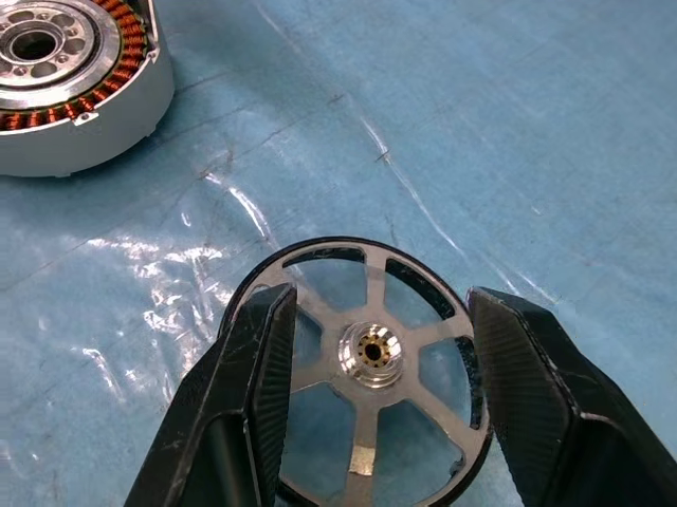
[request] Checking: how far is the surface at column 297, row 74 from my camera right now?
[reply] about 189mm
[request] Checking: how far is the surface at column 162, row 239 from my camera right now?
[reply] about 152mm
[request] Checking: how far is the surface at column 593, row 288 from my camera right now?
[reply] about 165mm
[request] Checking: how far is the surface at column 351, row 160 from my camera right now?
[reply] about 175mm
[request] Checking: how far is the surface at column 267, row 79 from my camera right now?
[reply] about 185mm
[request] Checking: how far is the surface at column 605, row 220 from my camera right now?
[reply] about 177mm
